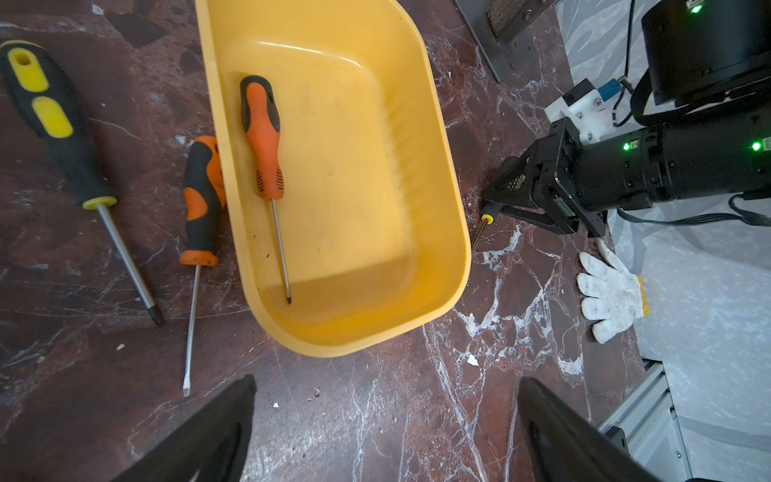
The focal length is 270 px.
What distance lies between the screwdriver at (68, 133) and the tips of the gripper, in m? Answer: 0.206 meters
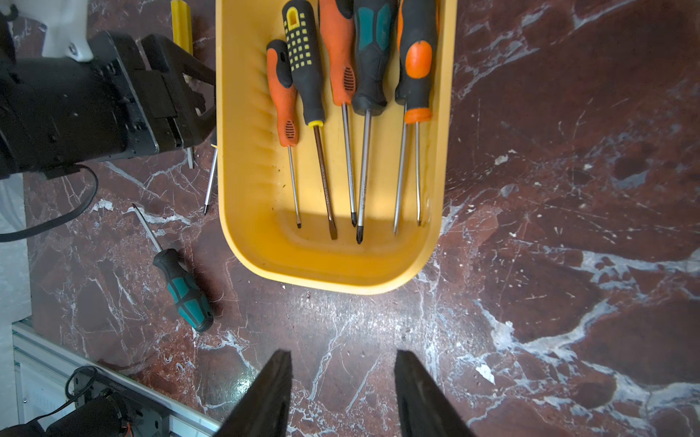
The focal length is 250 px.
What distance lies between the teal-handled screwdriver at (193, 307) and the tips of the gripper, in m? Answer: 0.244 meters
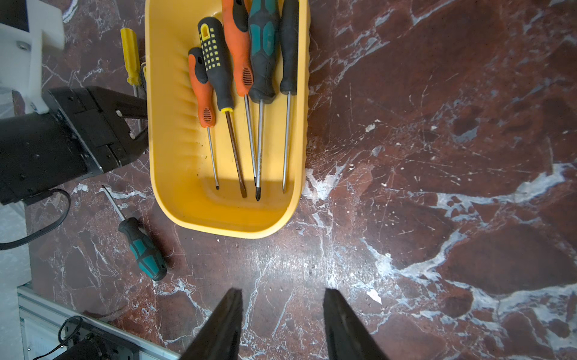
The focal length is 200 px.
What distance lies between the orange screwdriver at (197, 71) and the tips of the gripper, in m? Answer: 0.236 meters
